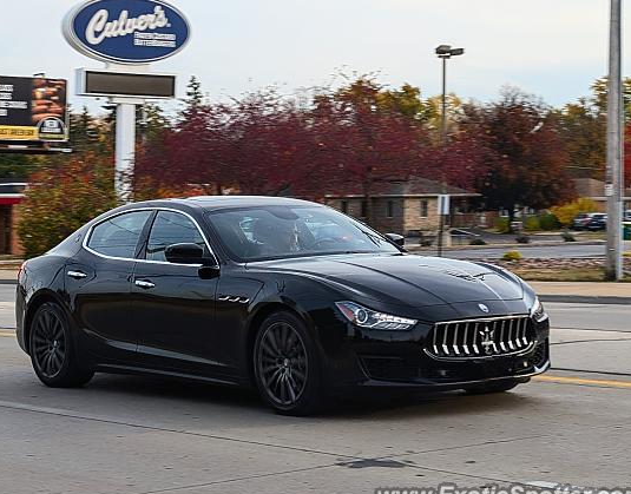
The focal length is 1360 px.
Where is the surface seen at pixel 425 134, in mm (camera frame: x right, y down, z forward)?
(4522, -4619, 55991)

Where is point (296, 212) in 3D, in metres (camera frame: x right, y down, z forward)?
(-0.14, -0.26, 10.40)

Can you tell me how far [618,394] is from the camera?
10.0 m

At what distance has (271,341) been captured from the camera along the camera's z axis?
364 inches

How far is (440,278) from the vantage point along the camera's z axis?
9136mm

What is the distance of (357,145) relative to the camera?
47767 mm

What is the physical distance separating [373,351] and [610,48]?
23.5 m

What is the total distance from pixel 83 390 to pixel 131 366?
2.80 feet

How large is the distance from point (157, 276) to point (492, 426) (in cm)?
296

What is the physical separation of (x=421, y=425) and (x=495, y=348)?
0.72 m

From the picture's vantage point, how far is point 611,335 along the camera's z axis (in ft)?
47.7

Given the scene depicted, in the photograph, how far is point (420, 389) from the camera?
878cm

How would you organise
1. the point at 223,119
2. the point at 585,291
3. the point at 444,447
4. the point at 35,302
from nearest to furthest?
the point at 444,447, the point at 35,302, the point at 585,291, the point at 223,119

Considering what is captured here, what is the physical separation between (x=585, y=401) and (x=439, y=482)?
303 centimetres

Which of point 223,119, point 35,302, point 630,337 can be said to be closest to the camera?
point 35,302

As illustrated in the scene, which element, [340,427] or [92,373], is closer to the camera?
[340,427]

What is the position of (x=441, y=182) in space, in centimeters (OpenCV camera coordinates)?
(473, -243, 5093)

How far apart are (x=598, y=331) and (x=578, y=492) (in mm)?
8530

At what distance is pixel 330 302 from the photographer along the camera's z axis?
8.88 m

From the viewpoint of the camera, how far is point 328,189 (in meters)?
46.1

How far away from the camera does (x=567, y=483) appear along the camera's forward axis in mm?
6885

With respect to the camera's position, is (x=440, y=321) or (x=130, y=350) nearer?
(x=440, y=321)

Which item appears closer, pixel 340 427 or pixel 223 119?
pixel 340 427
